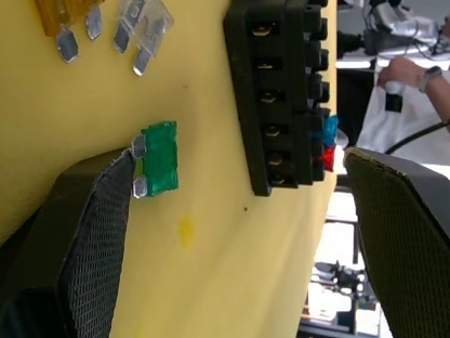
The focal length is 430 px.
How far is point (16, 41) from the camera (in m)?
0.07
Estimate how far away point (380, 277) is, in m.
0.08
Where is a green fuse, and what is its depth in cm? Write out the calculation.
Position in the image: (153, 147)
Edge pixels: (153, 124), (156, 196)
Size in the image = sqrt((156 - 153)^2 + (196 - 124)^2) = 72 px
True size ≈ 1.8 cm
Distance = focal length * true size / size in the image = 430 * 1.8 / 72 = 10.8 cm
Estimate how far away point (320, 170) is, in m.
0.20
